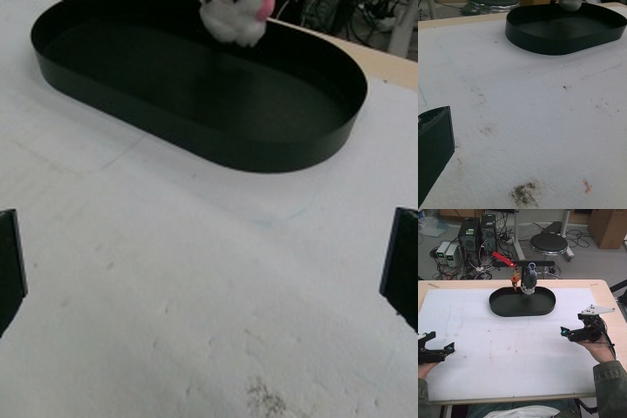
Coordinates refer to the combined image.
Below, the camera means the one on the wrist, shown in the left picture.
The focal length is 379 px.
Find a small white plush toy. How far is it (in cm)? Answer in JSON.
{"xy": [234, 20], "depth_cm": 29.6}
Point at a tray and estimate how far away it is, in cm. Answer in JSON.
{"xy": [279, 152], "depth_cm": 24.6}
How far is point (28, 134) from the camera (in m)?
0.296
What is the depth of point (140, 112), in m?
0.280
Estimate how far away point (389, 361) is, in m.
0.183
